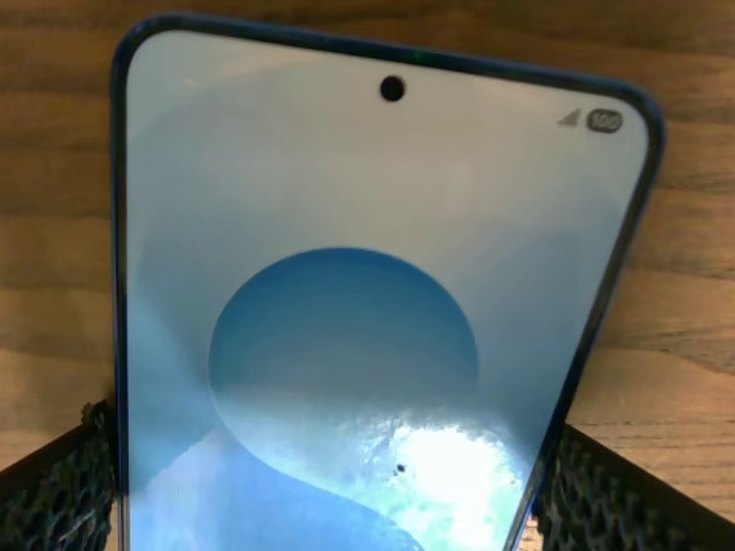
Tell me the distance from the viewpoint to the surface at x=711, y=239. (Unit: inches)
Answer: 3 in, roughly.
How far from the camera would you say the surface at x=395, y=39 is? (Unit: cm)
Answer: That's 7 cm.
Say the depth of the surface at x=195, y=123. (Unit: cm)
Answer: Around 7 cm.
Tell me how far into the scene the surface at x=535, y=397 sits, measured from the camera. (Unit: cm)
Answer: 9 cm, roughly.
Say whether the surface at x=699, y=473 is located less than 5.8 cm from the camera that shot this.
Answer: Nope
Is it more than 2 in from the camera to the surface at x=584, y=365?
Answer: Yep
